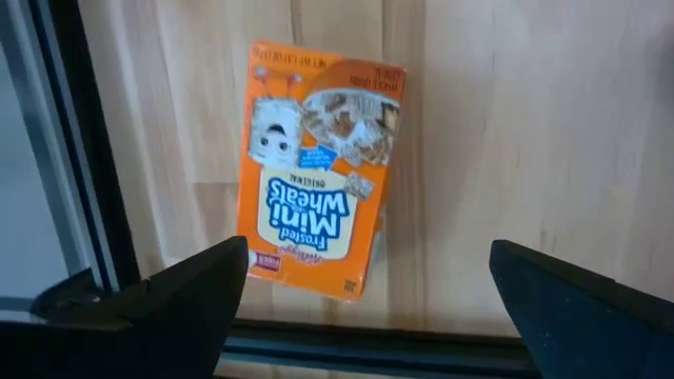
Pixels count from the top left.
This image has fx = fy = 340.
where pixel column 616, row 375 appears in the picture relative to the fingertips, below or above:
below
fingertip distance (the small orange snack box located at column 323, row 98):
7.9 cm
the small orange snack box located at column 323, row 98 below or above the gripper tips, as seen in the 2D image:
above
